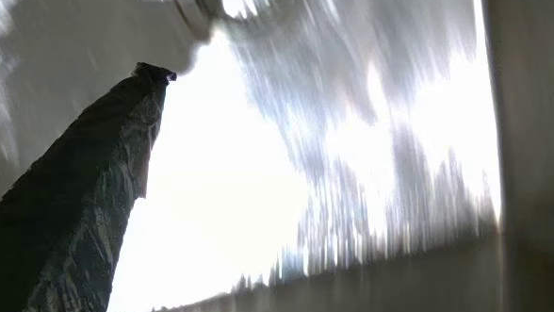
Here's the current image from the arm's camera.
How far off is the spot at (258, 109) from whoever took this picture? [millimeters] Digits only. 546
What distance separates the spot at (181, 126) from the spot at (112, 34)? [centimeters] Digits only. 9.3
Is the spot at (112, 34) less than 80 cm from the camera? Yes
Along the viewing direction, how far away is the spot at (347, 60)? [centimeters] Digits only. 55.8
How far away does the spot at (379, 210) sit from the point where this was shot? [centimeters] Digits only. 58.1
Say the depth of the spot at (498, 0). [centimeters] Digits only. 54.0
